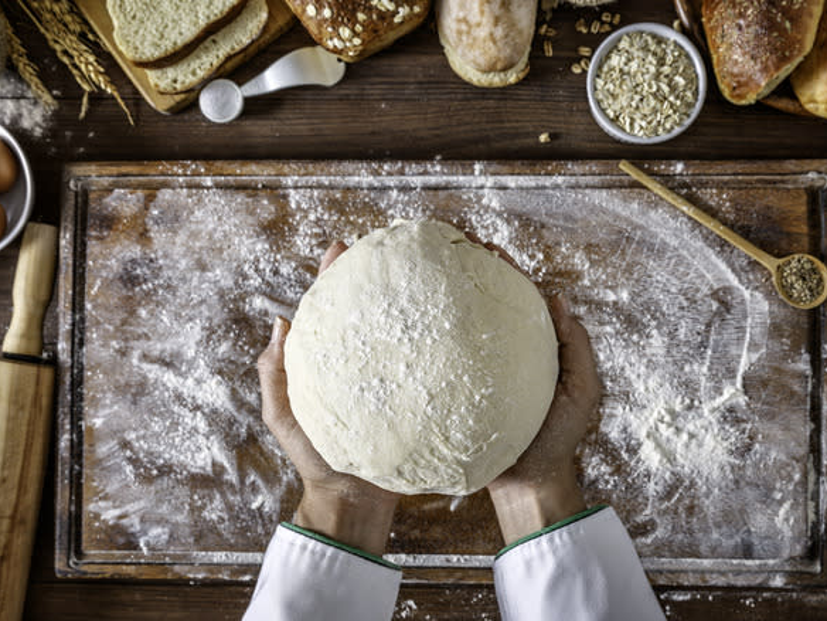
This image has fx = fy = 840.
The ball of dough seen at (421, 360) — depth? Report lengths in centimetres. Around 52.1 centimetres
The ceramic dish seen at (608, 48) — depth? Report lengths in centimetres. Around 68.0 centimetres
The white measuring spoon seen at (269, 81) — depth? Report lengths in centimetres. Around 69.1 centimetres
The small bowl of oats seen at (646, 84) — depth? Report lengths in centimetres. Around 67.3 centimetres
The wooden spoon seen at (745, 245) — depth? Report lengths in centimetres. Around 67.2 centimetres
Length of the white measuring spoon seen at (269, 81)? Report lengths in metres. Around 0.123 metres
